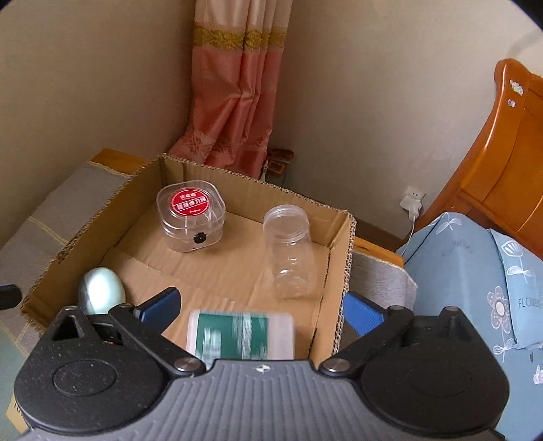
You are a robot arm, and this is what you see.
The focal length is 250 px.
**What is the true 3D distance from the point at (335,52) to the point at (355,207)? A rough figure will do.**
around 648 millimeters

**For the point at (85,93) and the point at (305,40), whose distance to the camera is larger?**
the point at (305,40)

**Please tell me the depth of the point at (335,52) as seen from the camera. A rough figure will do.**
around 646 millimeters

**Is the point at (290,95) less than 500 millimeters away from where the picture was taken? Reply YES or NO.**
NO

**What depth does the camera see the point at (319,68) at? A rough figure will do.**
around 707 millimeters

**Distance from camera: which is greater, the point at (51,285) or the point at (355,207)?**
the point at (355,207)

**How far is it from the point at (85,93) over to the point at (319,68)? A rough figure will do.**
around 706 millimeters

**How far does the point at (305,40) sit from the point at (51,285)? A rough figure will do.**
around 899 millimeters

